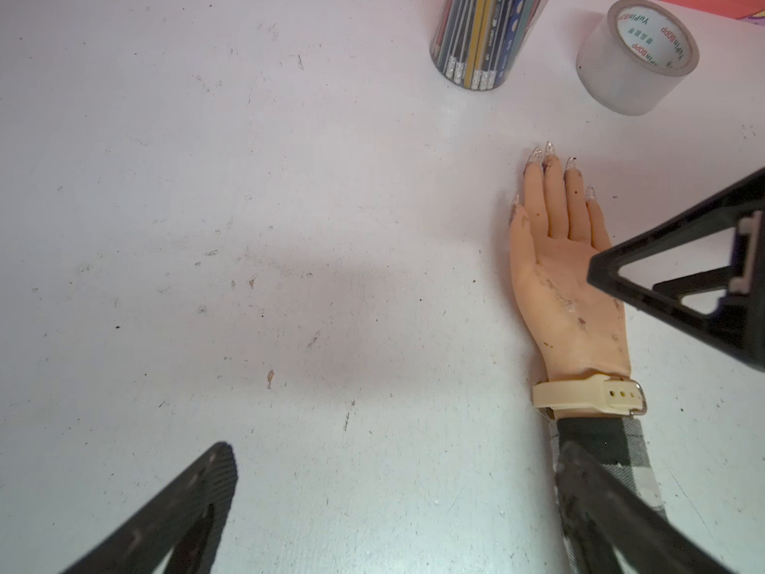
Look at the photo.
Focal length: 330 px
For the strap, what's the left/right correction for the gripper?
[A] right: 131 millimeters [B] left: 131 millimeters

[A] right: 131 millimeters

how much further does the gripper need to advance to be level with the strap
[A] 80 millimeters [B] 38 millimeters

[A] 80 millimeters

